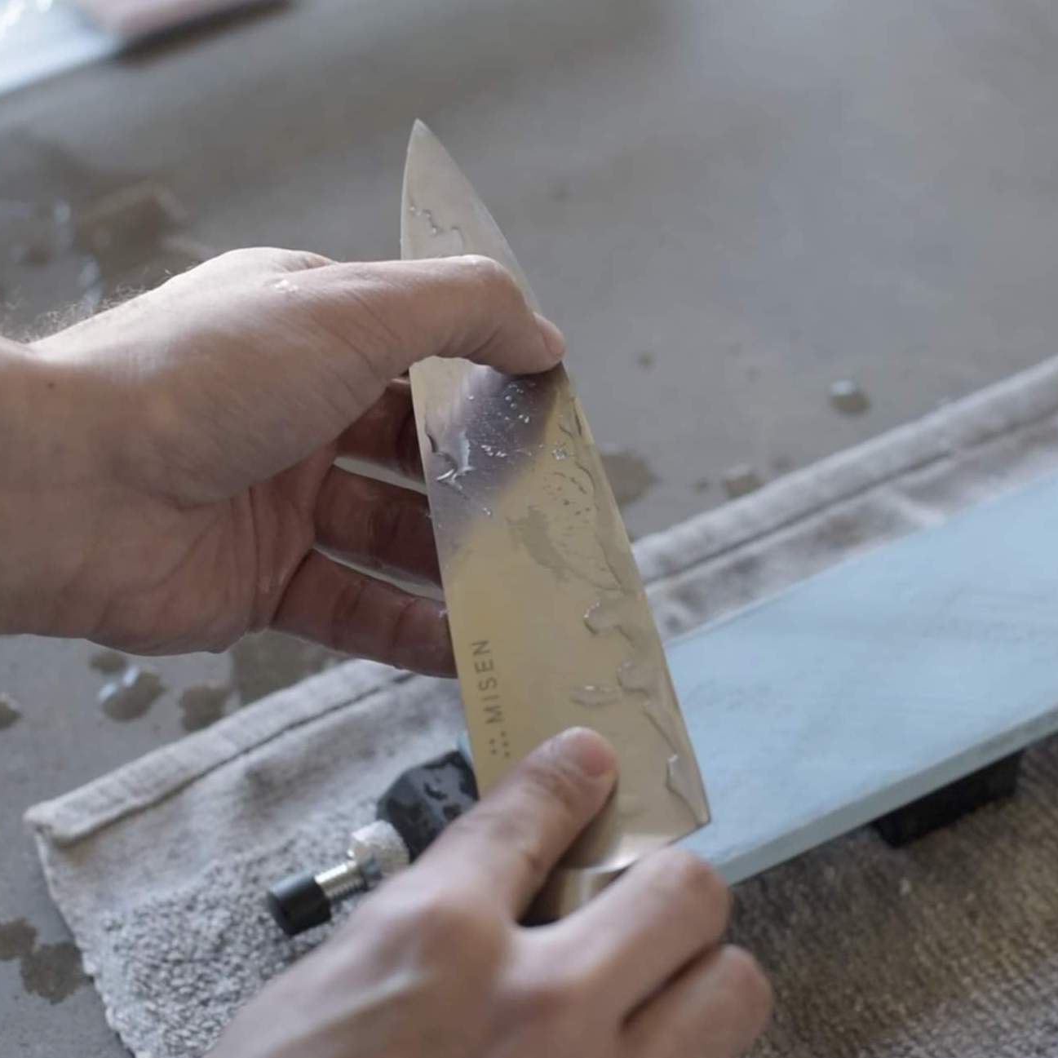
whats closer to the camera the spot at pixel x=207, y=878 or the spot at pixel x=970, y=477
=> The spot at pixel x=207, y=878
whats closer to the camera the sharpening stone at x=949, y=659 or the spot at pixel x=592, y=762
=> The spot at pixel x=592, y=762
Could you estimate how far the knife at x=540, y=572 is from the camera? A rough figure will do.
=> Approx. 53 cm
